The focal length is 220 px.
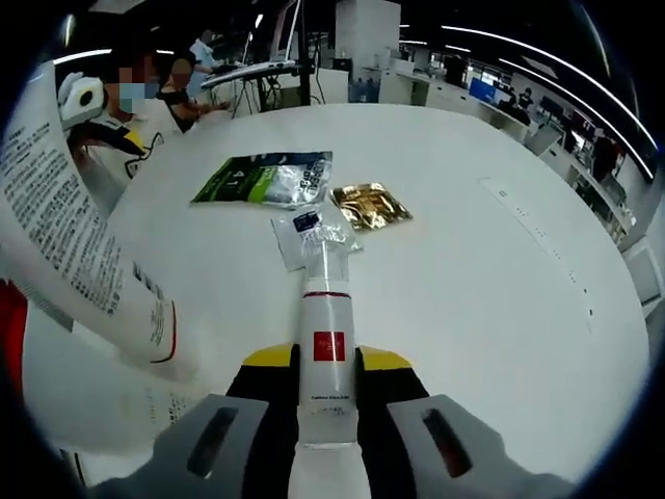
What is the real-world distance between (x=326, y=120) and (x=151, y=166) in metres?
0.386

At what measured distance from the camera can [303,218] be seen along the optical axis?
0.200 m

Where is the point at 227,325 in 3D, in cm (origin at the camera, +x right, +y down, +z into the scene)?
(-7.0, 5.2, 13.4)

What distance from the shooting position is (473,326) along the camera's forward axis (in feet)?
0.429

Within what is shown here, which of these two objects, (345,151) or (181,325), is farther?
(345,151)

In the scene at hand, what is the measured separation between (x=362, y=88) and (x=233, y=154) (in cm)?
383.6

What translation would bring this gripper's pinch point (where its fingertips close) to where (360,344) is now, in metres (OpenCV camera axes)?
(0.008, 0.004, 0.001)

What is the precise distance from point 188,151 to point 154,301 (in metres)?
0.391

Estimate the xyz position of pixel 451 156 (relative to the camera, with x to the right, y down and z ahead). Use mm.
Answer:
(213, -164, 314)

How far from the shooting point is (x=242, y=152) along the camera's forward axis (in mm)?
307

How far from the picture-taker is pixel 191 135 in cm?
41.1

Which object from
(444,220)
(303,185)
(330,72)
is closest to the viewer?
(444,220)

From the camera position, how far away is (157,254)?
0.173 m

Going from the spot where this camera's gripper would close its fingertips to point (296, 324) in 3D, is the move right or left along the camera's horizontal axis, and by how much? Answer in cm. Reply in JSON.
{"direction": "left", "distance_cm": 3.2}

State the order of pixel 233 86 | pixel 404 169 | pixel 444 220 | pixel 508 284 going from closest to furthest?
1. pixel 508 284
2. pixel 444 220
3. pixel 404 169
4. pixel 233 86

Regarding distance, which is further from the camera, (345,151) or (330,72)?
(330,72)

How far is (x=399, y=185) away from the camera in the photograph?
0.791 ft

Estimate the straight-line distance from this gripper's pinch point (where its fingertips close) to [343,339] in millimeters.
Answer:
28

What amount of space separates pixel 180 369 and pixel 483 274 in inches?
9.92

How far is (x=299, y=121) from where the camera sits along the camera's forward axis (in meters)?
0.401

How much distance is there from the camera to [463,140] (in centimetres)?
38.8

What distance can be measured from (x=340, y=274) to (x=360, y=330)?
0.039 metres

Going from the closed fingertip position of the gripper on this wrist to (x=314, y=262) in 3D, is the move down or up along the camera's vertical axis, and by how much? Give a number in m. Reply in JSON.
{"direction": "up", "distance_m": 0.048}

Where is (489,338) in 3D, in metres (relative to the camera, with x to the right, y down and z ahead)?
(0.121, 0.066, 0.123)

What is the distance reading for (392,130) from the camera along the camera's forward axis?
0.374 metres

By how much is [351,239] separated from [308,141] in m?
0.221

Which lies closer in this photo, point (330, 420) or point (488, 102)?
point (330, 420)
